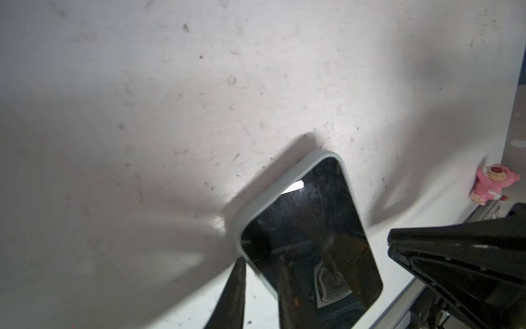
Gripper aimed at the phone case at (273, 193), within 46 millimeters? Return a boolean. True
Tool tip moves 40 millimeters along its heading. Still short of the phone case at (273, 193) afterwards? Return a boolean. False
